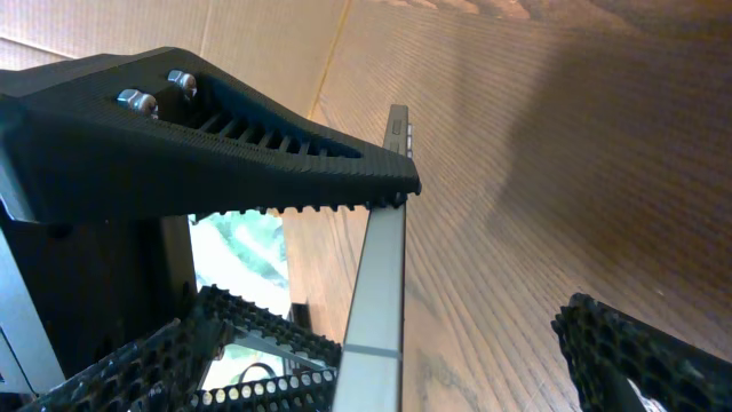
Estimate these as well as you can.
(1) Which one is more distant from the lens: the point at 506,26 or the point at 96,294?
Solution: It would be the point at 506,26.
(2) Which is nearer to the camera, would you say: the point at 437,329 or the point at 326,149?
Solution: Looks like the point at 326,149.
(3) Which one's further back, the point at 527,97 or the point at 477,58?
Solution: The point at 477,58, it's more distant.
